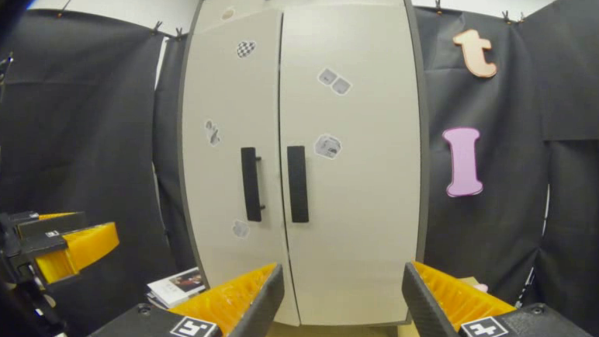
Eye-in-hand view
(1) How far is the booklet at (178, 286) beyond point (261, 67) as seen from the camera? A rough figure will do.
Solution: 258mm
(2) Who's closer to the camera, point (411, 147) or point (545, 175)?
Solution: point (411, 147)
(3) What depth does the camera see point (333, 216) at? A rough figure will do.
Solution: 427mm
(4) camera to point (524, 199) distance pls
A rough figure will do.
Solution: 728mm
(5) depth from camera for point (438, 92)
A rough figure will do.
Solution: 848mm
